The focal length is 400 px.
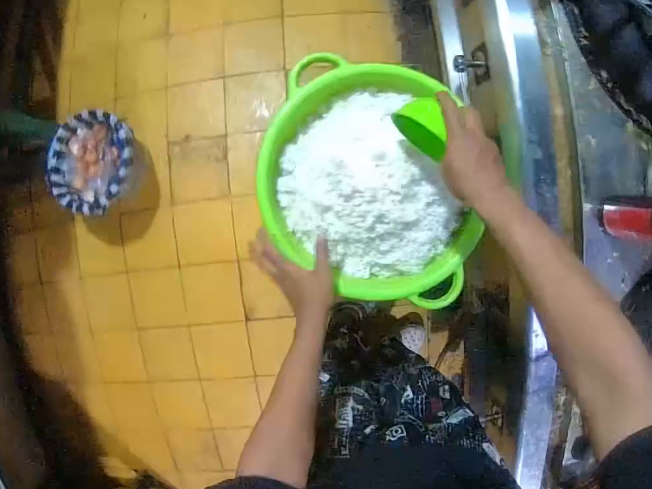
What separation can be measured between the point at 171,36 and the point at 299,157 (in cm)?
91.0

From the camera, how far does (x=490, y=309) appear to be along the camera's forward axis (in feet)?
2.530

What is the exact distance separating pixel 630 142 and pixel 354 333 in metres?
0.862

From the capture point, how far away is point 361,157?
0.572m

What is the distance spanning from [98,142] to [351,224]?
0.805 metres

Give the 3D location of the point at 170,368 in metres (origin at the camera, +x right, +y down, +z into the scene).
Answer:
(-0.551, 0.425, 1.289)

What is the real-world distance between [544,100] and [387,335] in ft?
2.933

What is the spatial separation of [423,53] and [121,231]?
45.20 inches

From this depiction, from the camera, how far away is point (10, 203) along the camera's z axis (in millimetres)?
1183

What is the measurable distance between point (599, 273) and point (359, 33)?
40.33 inches

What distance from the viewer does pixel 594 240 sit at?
58.7 cm

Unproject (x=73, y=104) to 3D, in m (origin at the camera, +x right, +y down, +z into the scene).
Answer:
(-0.873, -0.493, 1.132)

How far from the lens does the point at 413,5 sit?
1.135m

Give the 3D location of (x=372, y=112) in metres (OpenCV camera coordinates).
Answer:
(0.070, -0.207, 0.604)

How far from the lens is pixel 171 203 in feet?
4.018

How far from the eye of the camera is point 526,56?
51.4 centimetres

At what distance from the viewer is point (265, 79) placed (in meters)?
1.201

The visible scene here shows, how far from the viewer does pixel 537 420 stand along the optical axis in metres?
0.561
